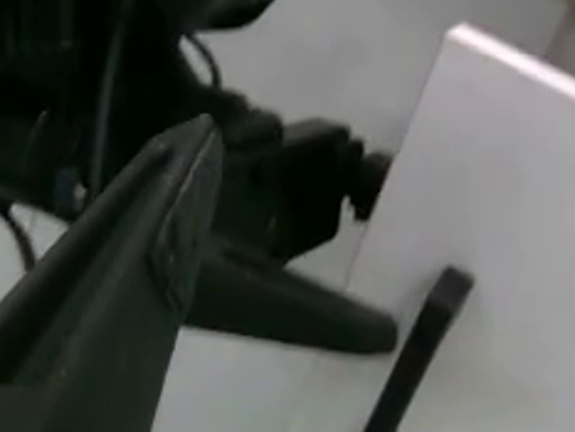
The camera sees the surface at x=60, y=67 at a depth of 27.6 cm.
From where the picture was taken, the surface at x=280, y=40 is about 50.3 cm away.
In the depth comparison of the surface at x=366, y=99 and the surface at x=159, y=107, the closer one is the surface at x=159, y=107.
